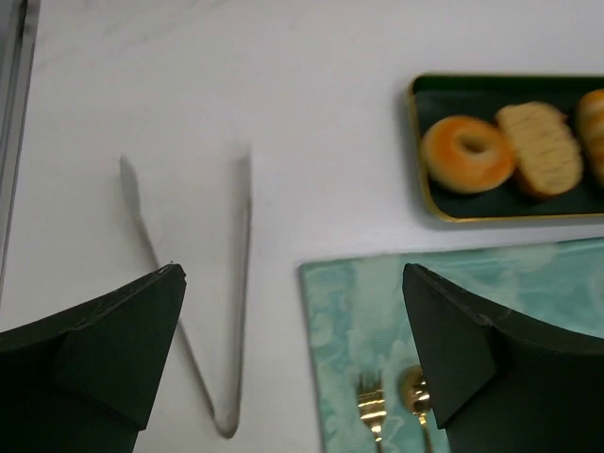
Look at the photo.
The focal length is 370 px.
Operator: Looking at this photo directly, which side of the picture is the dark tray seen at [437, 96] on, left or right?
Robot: Right.
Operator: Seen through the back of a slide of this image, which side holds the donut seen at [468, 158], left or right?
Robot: Left.
